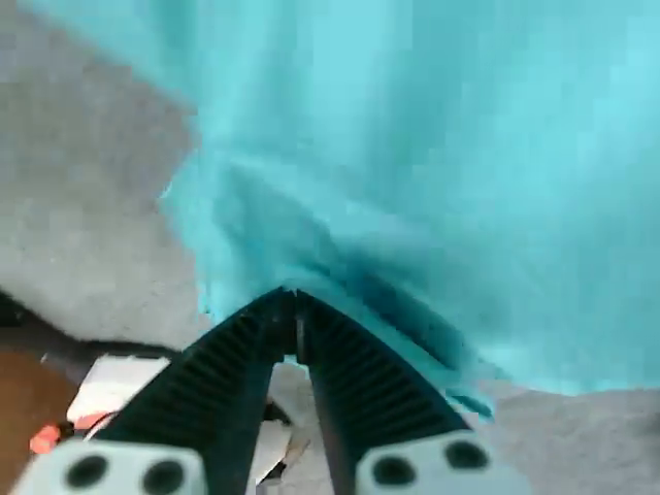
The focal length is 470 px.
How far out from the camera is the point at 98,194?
5.90 inches

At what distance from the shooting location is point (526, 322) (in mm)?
149

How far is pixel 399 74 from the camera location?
0.352ft

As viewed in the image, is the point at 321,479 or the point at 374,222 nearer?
the point at 374,222

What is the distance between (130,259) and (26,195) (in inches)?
1.51

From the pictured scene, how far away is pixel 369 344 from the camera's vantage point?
10.9cm

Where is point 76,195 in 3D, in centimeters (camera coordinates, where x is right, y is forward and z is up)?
(-8.0, 15.2, 1.5)

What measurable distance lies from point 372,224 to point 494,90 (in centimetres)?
4.7

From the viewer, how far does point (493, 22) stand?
0.097 m

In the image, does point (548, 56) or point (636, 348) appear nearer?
point (548, 56)

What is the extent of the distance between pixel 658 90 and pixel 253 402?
10.9 cm

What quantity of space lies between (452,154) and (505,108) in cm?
1.6

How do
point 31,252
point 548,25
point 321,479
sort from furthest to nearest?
point 321,479, point 31,252, point 548,25

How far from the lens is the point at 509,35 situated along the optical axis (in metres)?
0.098

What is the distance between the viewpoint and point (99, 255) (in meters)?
0.170

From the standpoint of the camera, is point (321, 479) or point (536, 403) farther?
point (321, 479)

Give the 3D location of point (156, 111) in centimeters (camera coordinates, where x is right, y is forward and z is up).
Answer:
(-4.5, 12.6, 3.5)

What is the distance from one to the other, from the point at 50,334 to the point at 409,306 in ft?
0.542

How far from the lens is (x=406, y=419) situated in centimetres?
8.7

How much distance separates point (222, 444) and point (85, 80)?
0.323ft

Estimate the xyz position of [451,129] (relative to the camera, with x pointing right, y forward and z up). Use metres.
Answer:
(0.031, 0.114, 0.027)

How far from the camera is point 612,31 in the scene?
94 millimetres

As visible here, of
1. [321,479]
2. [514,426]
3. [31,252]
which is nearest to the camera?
[31,252]
